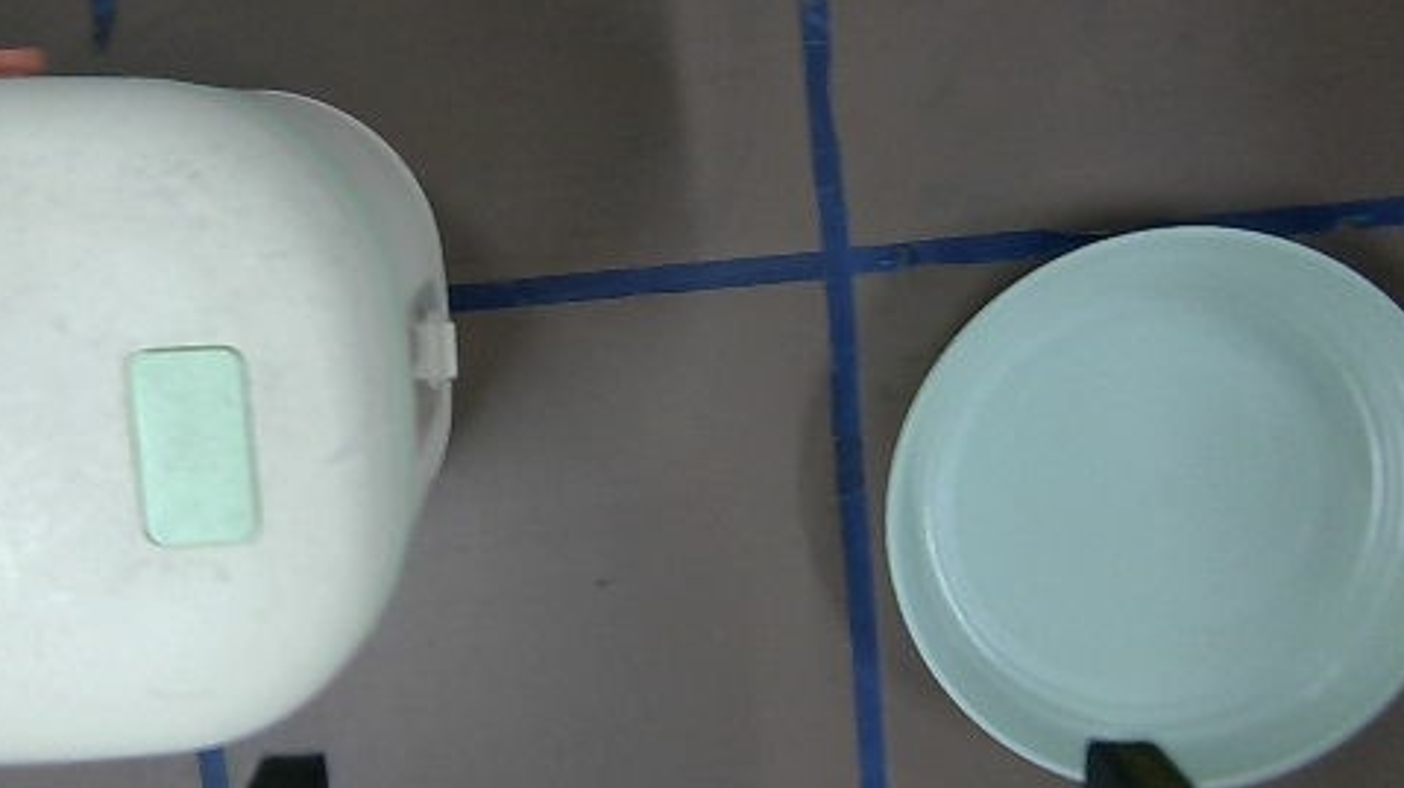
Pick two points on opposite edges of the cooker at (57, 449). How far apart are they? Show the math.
Real size ~ 16.1 cm
Edges: (57, 77), (57, 760)
Apparent size = 760 - 77 = 683 px
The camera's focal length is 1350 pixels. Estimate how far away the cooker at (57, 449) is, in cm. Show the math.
Depth = focal length * real size / apparent size = 1350 * 16.1 / 683 = 31.8 cm
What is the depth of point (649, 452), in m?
0.489
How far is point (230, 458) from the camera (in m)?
0.302
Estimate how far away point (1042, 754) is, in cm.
48.3
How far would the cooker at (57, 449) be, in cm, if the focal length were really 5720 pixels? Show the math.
Depth = focal length * real size / apparent size = 5720 * 16.1 / 683 = 134.8 cm
